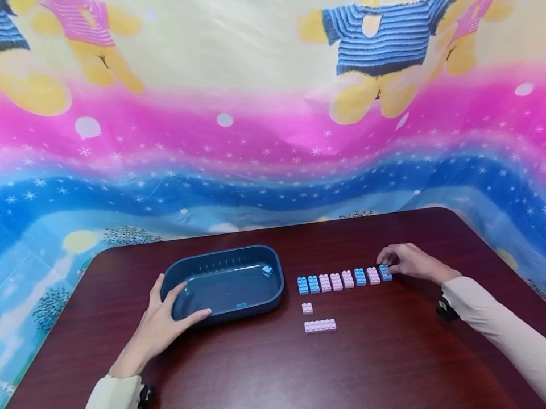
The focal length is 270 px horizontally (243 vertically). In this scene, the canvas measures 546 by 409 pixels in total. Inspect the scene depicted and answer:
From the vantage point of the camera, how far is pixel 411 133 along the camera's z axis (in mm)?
590

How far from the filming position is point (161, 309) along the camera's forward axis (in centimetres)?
49.5

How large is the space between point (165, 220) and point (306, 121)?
0.432m

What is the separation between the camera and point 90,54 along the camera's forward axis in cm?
43.8

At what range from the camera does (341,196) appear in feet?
2.188

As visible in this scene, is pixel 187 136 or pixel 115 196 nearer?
pixel 187 136

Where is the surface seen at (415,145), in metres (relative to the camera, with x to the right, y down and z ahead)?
(0.339, -0.158, 0.616)

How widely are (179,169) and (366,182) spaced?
455mm

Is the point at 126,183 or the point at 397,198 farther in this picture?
the point at 397,198

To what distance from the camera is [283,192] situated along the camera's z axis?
61.4 cm

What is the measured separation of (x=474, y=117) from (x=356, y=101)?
32.3 centimetres

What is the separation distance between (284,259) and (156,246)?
0.354 m

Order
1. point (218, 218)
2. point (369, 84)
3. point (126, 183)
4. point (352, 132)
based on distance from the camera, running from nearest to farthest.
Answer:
point (369, 84) < point (352, 132) < point (126, 183) < point (218, 218)

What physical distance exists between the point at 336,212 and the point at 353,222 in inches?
3.86

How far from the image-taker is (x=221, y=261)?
2.159ft

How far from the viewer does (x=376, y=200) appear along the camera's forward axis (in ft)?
2.415

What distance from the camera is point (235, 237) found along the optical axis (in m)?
0.766

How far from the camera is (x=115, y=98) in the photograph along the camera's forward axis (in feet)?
1.586

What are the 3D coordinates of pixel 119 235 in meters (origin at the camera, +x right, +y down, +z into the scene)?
(-0.396, 0.088, 0.724)

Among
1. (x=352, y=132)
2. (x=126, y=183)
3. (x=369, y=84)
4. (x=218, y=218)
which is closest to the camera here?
(x=369, y=84)

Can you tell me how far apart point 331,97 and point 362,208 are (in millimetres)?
397

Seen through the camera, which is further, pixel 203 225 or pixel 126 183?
pixel 203 225

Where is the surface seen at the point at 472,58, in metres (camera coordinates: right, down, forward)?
(0.377, -0.307, 0.479)
